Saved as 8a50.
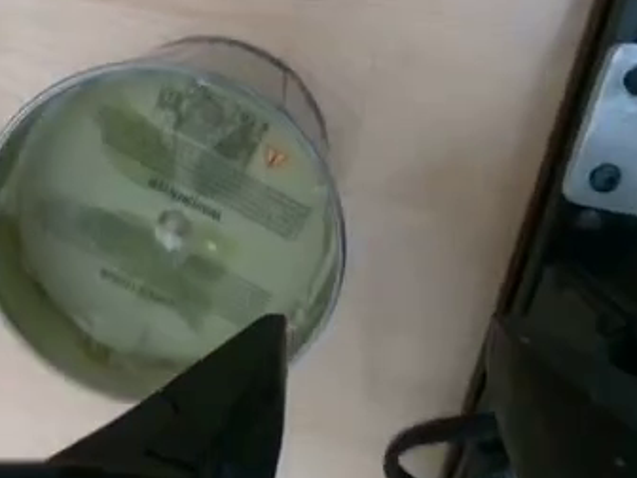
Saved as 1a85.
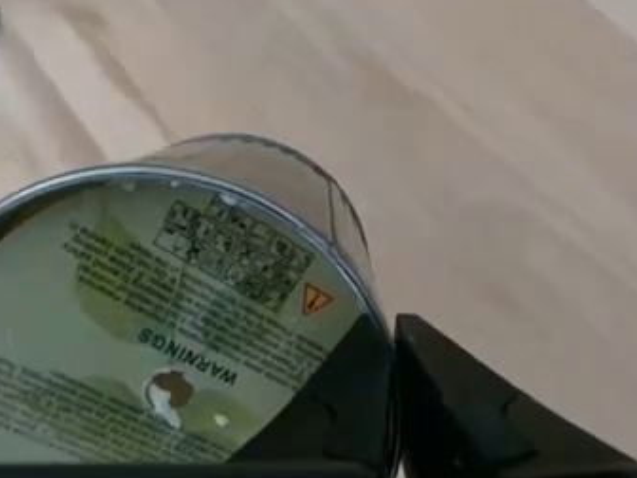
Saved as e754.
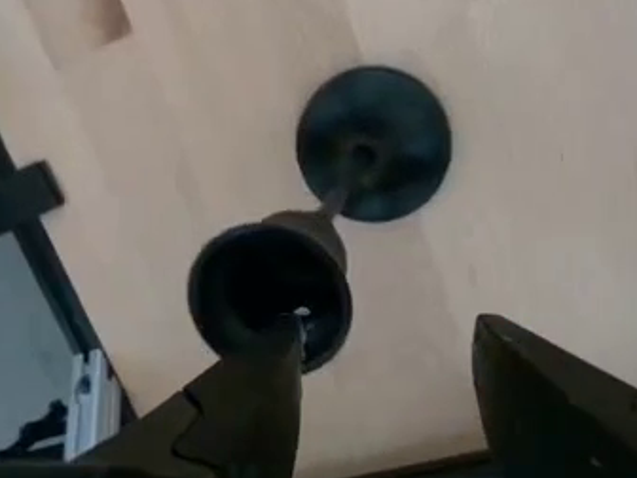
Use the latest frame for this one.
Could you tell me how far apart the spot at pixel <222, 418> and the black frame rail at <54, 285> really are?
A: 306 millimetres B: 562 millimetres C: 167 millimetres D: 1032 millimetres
A
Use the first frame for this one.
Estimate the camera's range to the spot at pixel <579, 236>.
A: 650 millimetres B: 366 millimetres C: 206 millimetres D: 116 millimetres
C
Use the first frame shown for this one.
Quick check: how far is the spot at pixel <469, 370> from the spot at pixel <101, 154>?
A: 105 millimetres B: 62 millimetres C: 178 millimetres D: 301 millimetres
C
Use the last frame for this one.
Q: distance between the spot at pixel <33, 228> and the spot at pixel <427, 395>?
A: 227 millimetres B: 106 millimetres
A
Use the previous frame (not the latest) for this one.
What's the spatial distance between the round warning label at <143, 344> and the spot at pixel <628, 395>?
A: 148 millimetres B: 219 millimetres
B
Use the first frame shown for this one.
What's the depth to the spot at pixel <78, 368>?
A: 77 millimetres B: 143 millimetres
B
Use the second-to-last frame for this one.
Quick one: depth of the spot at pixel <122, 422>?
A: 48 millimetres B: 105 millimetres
B
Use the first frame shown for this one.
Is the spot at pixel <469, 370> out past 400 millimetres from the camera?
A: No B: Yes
A
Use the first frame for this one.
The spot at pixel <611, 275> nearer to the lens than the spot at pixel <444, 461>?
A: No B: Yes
B
